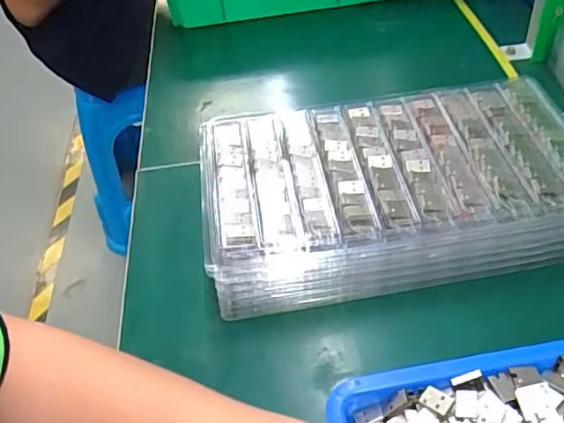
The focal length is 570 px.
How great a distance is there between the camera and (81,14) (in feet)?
3.512

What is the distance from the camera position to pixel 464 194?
1.321ft

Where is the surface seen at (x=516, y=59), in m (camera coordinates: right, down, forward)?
(0.261, -0.169, 0.620)

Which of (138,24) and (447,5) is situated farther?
(138,24)

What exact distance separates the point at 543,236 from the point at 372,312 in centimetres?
13.4

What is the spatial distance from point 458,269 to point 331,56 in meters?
0.384

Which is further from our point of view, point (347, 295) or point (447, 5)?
point (447, 5)

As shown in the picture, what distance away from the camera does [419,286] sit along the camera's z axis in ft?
1.354

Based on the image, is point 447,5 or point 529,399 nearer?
point 529,399

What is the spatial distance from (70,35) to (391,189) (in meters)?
0.901

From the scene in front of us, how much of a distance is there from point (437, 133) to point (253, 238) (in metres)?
0.175

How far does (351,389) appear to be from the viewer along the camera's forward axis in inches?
13.19

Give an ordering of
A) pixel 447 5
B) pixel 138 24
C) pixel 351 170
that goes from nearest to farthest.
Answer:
pixel 351 170, pixel 447 5, pixel 138 24

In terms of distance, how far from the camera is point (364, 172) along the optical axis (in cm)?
42.7

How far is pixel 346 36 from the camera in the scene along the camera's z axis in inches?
28.06

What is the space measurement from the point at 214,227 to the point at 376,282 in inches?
4.73

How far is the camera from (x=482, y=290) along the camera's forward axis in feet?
1.351

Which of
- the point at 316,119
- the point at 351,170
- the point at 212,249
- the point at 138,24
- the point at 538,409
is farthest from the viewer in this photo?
the point at 138,24

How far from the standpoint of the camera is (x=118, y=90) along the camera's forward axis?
1.180 meters

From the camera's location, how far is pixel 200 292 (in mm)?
425

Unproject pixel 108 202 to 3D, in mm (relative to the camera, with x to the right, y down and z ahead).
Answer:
(-436, -23, 1460)

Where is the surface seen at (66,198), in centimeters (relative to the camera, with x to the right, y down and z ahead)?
(-63.5, -3.8, 171.6)

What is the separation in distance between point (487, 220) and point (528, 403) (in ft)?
0.411
